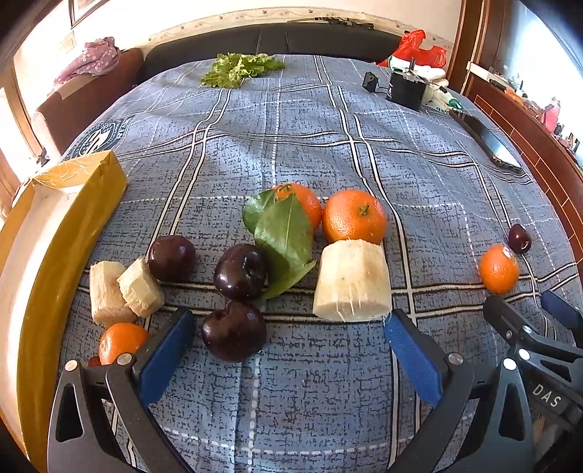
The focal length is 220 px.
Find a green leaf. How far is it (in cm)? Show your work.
Position in the image: (255, 206)
Opposite edges: (244, 225), (268, 189)
Apparent size = sqrt((268 - 244)**2 + (225 - 189)**2) = 43 px
Real size ~ 2.3 cm
Depth = focal length * real size / apparent size = 220 * 2.3 / 43 = 11.8 cm
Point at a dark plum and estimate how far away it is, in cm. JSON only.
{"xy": [233, 330], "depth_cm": 8.7}
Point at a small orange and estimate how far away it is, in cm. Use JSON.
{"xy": [353, 214], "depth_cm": 11.2}
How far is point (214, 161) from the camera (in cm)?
17.6
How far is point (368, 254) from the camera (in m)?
0.093
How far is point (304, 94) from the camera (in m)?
0.254
